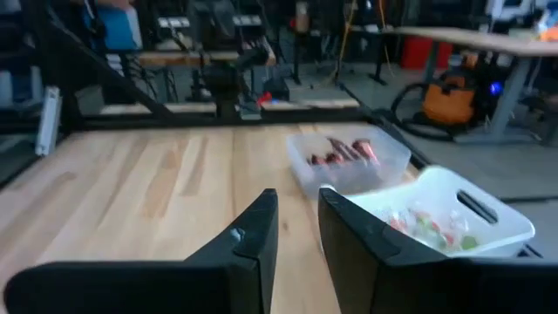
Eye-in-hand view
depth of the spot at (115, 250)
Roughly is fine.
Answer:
353 mm.
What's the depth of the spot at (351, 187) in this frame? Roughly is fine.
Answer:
457 mm.
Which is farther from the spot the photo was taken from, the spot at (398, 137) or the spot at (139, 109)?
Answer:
The spot at (139, 109).
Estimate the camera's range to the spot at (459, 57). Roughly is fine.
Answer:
3459 mm.
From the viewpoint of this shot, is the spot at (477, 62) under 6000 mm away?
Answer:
Yes.
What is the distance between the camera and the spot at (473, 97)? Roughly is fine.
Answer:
2682 mm.
